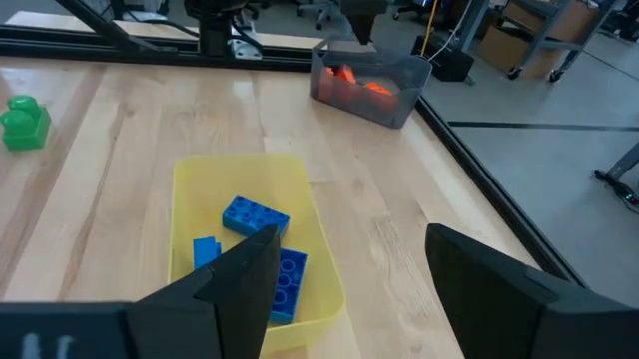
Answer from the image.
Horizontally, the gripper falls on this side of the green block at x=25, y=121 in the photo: right
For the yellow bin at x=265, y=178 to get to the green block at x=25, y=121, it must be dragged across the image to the left.
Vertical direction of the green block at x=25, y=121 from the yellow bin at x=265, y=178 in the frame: up
